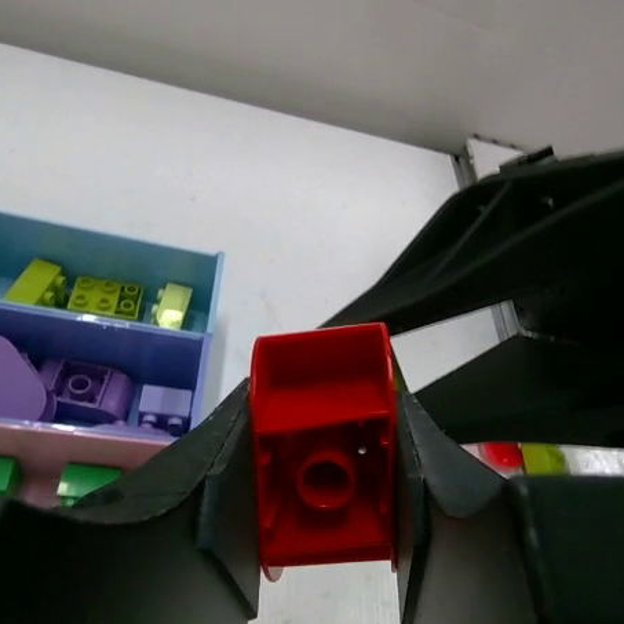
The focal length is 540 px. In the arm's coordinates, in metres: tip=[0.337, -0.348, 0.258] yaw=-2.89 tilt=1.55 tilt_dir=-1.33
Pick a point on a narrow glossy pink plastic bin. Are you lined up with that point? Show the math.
Narrow glossy pink plastic bin: at (42, 451)
Where the gripper would land if lowered vertically: (330, 396)
Offset right in the image ≈ -0.119 m
Offset up in the image ≈ 0.056 m (as if seen from straight overhead; perspective puts the point's pixel below the landing spot)
Image right, in the arm's axes = (cos(yaw), sin(yaw)) = (cos(-2.89), sin(-2.89)) = (-0.969, -0.249)
Image up, in the arm's axes = (-sin(yaw), cos(yaw)) = (0.249, -0.969)
Move = offset right × image right + offset up × image up = -0.119 × (-0.969, -0.249) + 0.056 × (0.249, -0.969) = (0.129, -0.025) m
New position = tip + move = (0.337, -0.348) + (0.129, -0.025) = (0.466, -0.373) m
Distance to move = √(0.129² + (-0.025)²) = 0.131 m
Lined up (within 0.02 m)? 0.131 ≥ 0.02, so no
